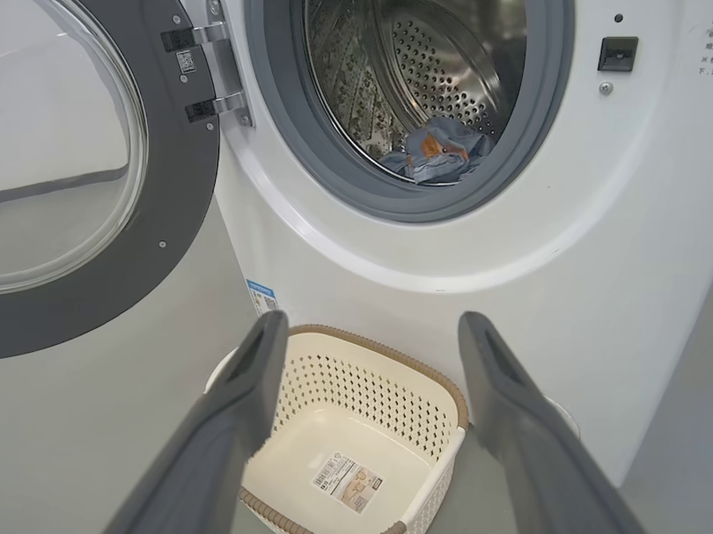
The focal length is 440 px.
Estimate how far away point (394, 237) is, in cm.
47.4
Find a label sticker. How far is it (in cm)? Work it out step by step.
Pixel: (345, 478)
Edges: (323, 466), (372, 496)
Size in pixels = √((372 - 323)² + (496 - 466)²) = 57 px
Physical size ≈ 7.1 cm
Depth = focal length · physical size / size in pixels = 440 · 7.1 / 57 = 54.8 cm
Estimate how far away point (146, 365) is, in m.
0.745
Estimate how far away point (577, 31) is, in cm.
28.1
